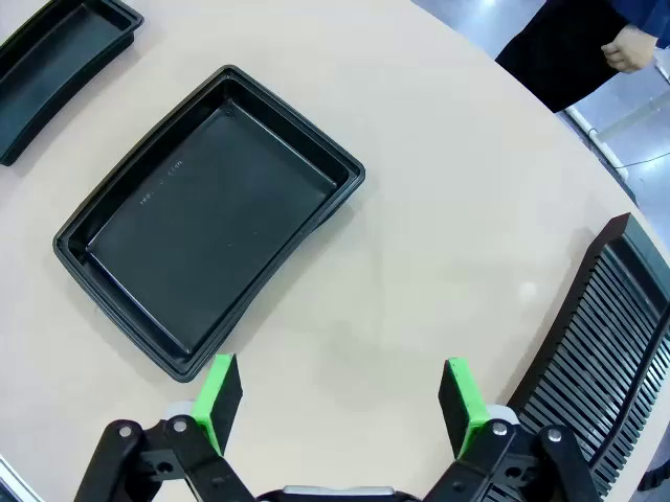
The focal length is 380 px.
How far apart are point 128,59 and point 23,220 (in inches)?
6.69

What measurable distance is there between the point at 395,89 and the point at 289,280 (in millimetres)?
188

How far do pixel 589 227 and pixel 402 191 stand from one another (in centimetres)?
20.6

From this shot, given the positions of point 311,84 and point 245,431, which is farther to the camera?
point 311,84

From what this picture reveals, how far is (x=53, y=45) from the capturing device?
25.7cm

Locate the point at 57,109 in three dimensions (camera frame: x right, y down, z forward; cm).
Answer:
(-24.6, -13.5, 24.7)

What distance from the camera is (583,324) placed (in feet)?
0.894

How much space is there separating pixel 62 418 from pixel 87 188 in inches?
7.23

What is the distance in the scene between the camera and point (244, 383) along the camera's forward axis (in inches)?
9.72

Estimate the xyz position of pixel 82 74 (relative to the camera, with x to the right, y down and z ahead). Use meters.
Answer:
(-0.217, -0.161, 0.241)

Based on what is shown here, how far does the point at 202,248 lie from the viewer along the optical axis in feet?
0.836

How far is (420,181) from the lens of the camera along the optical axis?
29.0 centimetres

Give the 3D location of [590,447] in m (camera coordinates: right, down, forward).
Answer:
(0.237, 0.171, 0.257)

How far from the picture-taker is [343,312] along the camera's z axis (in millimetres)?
265

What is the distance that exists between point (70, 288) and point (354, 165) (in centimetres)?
23.2

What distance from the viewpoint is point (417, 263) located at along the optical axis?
0.915 feet

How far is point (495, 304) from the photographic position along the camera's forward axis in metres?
0.284

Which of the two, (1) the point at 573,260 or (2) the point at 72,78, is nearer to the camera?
(2) the point at 72,78

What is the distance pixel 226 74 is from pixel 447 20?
5.388 feet

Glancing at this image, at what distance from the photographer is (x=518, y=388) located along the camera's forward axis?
0.900 ft
